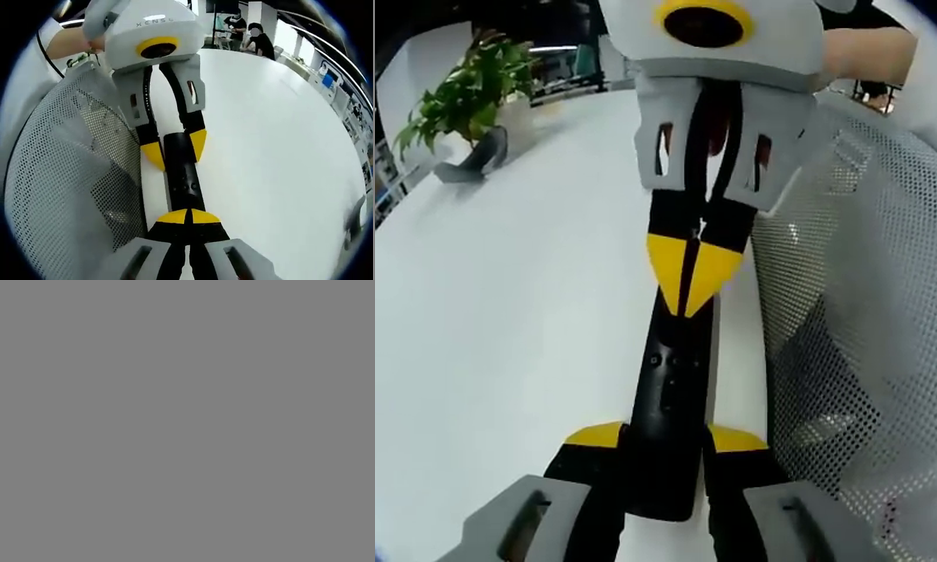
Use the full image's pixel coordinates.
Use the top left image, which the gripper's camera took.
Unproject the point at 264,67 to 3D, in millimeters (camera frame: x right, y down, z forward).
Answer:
(396, -417, 435)

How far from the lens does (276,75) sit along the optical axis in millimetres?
401

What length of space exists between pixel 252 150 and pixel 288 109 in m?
0.224

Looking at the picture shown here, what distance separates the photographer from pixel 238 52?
58.4cm

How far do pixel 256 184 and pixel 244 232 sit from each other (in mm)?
70

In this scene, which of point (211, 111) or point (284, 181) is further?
point (211, 111)

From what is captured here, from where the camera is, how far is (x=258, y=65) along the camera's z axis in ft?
1.453

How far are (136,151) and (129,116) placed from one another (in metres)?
0.089

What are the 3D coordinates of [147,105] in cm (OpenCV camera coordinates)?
(-4.0, -4.4, 11.4)

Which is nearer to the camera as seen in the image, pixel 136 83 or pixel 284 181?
pixel 136 83

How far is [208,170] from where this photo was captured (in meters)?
0.163

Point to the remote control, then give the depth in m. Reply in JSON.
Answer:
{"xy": [185, 175], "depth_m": 0.137}

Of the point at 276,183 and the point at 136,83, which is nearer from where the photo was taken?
the point at 136,83

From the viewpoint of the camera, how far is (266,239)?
0.104m

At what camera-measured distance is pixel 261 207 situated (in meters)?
0.130

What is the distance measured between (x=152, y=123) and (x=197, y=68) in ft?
0.235

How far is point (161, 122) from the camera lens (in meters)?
0.214

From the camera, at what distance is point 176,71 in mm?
101
